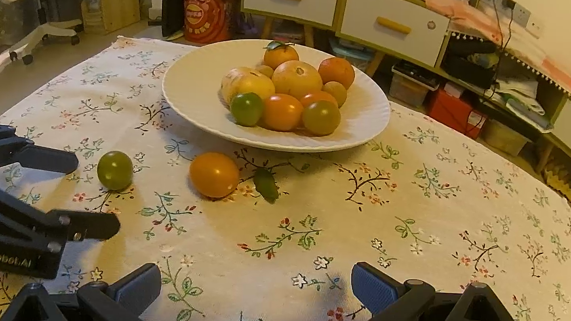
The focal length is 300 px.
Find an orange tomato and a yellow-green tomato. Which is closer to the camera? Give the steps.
Orange tomato: at (283, 111), depth ≈ 23.4 cm
Yellow-green tomato: at (114, 169), depth ≈ 19.3 cm
Compare the depths: 19.3 < 23.4
Closer to the camera: yellow-green tomato
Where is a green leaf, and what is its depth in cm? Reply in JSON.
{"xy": [184, 314], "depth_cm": 15.2}
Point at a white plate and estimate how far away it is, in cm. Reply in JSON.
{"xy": [191, 84], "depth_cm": 25.9}
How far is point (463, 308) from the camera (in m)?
0.06
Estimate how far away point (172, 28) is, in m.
1.21
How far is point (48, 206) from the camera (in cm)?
18.9
